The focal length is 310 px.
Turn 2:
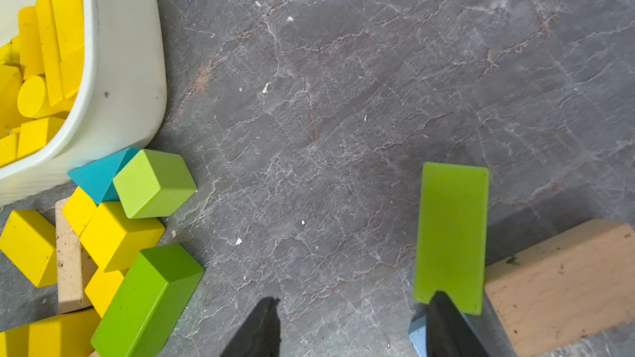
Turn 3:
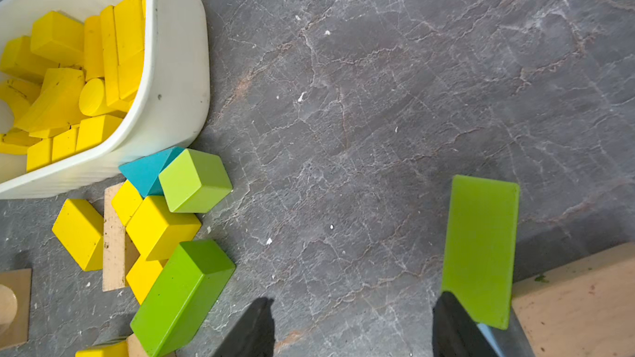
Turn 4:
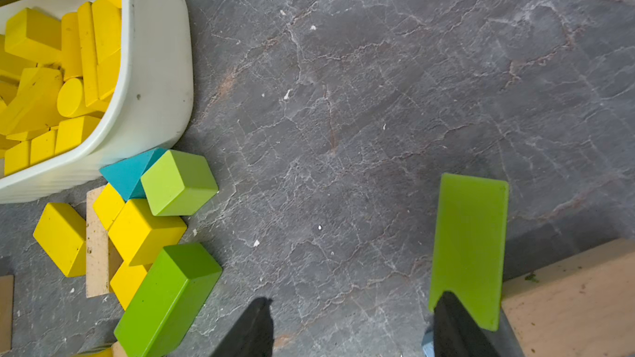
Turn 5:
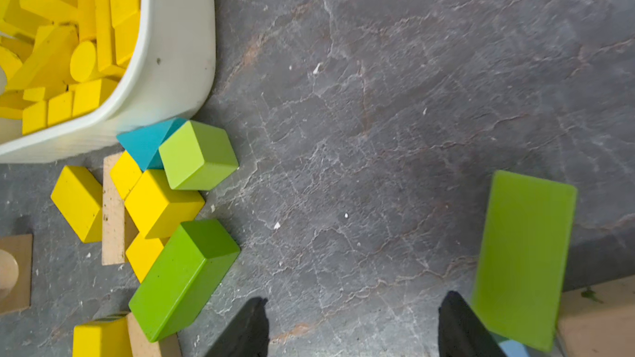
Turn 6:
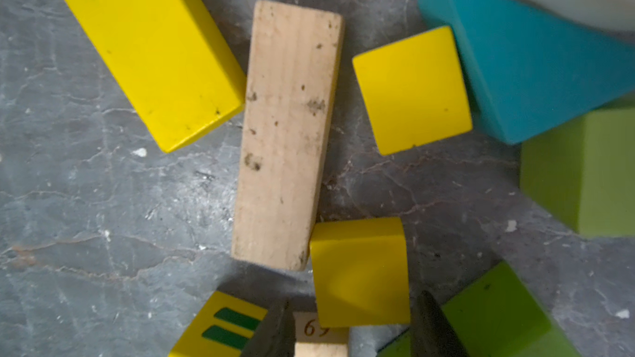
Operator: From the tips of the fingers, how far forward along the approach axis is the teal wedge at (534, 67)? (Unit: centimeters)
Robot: Along where the gripper points, the separation between its tips and the teal wedge at (534, 67) is 0.8 cm.
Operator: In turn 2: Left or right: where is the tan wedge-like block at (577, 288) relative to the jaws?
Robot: Relative to my fingers, the tan wedge-like block at (577, 288) is on my right.
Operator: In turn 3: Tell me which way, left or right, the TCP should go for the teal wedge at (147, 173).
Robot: With respect to the fingers, the teal wedge at (147, 173) is located on the left.
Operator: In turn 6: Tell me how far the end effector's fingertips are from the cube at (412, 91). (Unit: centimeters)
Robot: The distance from the fingertips to the cube at (412, 91) is 6.7 cm.
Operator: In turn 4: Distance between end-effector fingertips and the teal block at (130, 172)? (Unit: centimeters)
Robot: The distance from the fingertips to the teal block at (130, 172) is 19.7 cm.
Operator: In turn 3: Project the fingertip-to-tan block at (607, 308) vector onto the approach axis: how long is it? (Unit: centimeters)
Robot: The remaining forward travel before the fingers are even with the tan block at (607, 308) is 2.0 cm.
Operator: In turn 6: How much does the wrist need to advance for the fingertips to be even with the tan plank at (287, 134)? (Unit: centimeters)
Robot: The fingertips would come level with the tan plank at (287, 134) after a forward move of 2.3 cm.
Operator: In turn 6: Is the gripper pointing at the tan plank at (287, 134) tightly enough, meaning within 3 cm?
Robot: No
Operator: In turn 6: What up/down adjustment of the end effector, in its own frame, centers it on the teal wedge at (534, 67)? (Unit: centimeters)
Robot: The vertical component of the teal wedge at (534, 67)'s offset from the gripper axis, in the wrist image, is 7.1 cm up.
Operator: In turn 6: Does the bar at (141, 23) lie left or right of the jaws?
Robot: The lateral correction needed for the bar at (141, 23) is to the left.
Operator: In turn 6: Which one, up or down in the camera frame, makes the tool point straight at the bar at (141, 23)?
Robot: Going by the hand-eye camera, the hand must shift toward the bar at (141, 23) up.
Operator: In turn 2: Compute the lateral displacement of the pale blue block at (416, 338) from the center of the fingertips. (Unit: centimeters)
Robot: To line the gripper up with the pale blue block at (416, 338), it needs to move 3.1 cm to the right.
